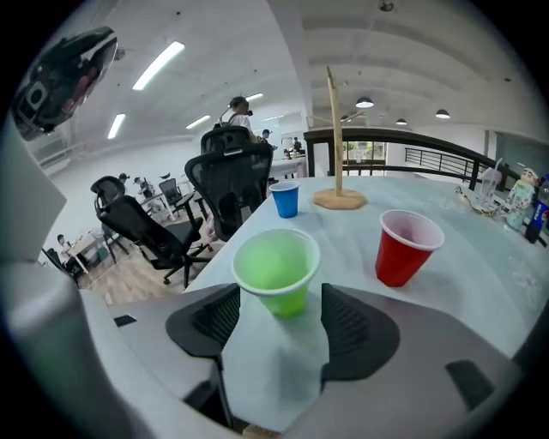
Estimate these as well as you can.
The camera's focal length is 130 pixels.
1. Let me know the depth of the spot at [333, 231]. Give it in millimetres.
I'd estimate 257 mm.
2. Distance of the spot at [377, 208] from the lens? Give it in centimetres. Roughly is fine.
I'd say 30 cm.
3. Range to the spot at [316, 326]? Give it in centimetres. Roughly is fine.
12 cm or so.
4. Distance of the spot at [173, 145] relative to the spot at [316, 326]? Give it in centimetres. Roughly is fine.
About 689 cm, straight-line.
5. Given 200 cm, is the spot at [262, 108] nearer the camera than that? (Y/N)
N
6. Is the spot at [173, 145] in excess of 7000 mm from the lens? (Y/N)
N
